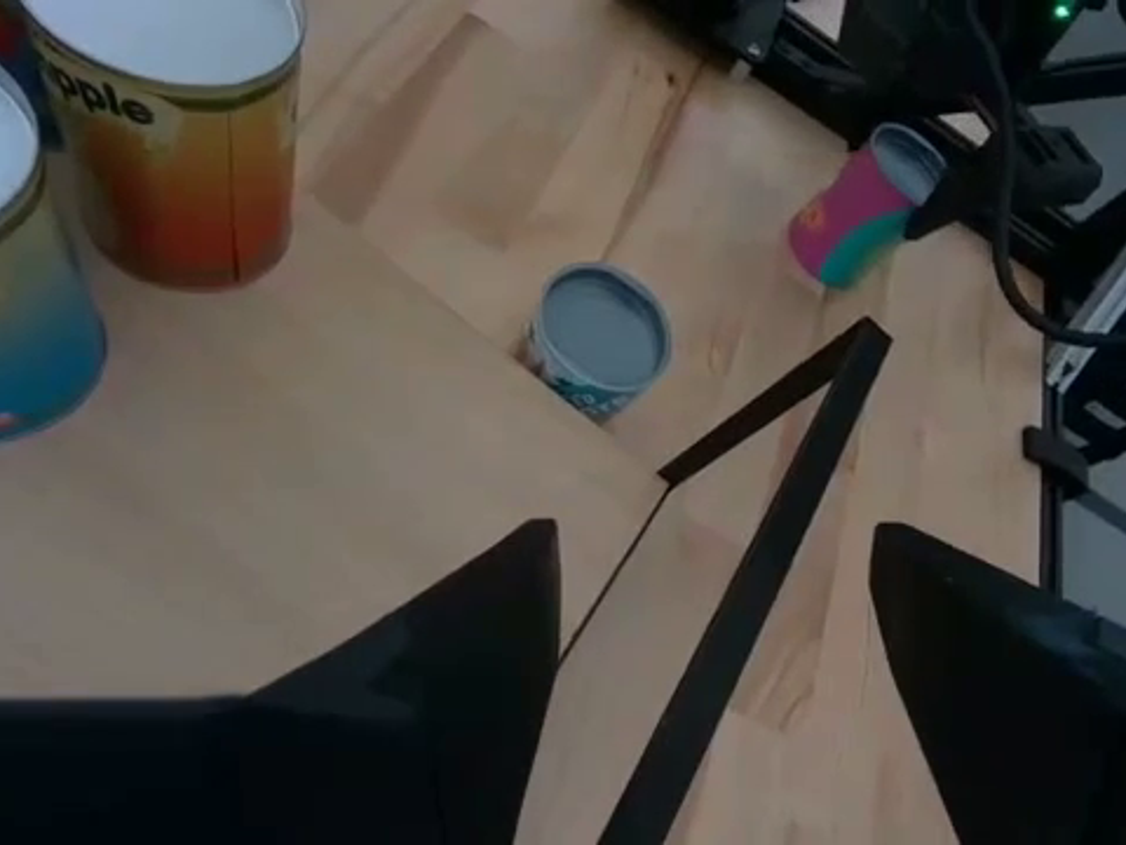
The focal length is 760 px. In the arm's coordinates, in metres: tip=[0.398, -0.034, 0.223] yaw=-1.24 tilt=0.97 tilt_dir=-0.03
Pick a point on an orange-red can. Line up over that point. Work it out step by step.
Orange-red can: at (170, 71)
Spot straight below the gripper: (413, 755)
Offset right in the image: about -0.114 m
Offset up in the image: about 0.141 m
Image right, in the arm's axes = (cos(yaw), sin(yaw)) = (cos(-1.24), sin(-1.24)) = (0.325, -0.946)
Image up, in the arm's axes = (-sin(yaw), cos(yaw)) = (0.946, 0.325)
Move = offset right * image right + offset up * image up = -0.114 * (0.325, -0.946) + 0.141 * (0.946, 0.325) = (0.096, 0.154) m
New position = tip + move = (0.398, -0.034) + (0.096, 0.154) = (0.494, 0.120) m
Length of the move = sqrt(0.096^2 + 0.154^2) = 0.181 m
Lined up before the move (within 0.02 m)? 0.181 >= 0.02, so no
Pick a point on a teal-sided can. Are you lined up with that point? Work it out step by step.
Teal-sided can: at (597, 348)
Spot straight below the gripper: (413, 755)
Offset right in the image: about 0.042 m
Offset up in the image: about 0.162 m
Image right, in the arm's axes = (cos(yaw), sin(yaw)) = (cos(-1.24), sin(-1.24)) = (0.325, -0.946)
Image up, in the arm's axes = (-sin(yaw), cos(yaw)) = (0.946, 0.325)
Move = offset right * image right + offset up * image up = 0.042 * (0.325, -0.946) + 0.162 * (0.946, 0.325) = (0.167, 0.013) m
New position = tip + move = (0.398, -0.034) + (0.167, 0.013) = (0.565, -0.021) m
Length of the move = sqrt(0.167^2 + 0.013^2) = 0.168 m
Lined up (within 0.02 m)? 0.168 >= 0.02, so no
